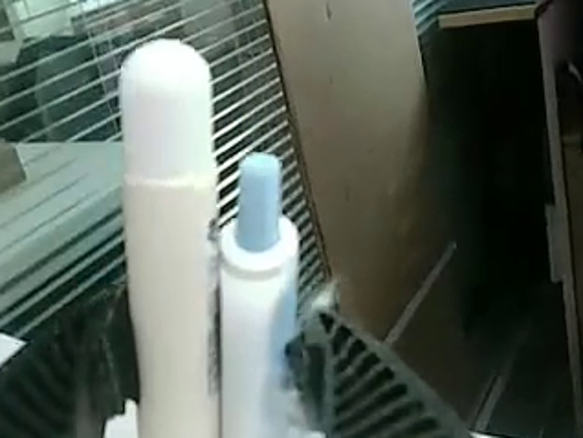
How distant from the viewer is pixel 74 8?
903 millimetres

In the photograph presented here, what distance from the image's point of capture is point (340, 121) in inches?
53.91

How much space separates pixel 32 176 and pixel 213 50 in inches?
13.41

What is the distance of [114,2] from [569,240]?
78.9 centimetres

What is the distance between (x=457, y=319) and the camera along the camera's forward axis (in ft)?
6.001

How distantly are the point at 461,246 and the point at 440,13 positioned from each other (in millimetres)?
507

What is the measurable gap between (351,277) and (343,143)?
0.752ft

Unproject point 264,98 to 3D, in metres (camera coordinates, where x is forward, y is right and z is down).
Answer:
(1.206, -0.039, -0.178)

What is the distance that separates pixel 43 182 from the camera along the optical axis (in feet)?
2.912

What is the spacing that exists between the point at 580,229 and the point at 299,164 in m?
0.444

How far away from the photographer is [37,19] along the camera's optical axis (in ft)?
2.839

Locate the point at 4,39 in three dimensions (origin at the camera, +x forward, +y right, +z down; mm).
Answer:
(832, -296, -186)

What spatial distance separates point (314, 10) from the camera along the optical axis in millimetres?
1290

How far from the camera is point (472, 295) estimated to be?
75.05 inches

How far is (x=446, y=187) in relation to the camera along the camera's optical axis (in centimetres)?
176.4

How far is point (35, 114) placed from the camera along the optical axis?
34.45 inches

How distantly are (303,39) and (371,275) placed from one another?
1.477ft

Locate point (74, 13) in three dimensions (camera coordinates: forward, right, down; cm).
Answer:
(90.4, -24.3, -23.0)
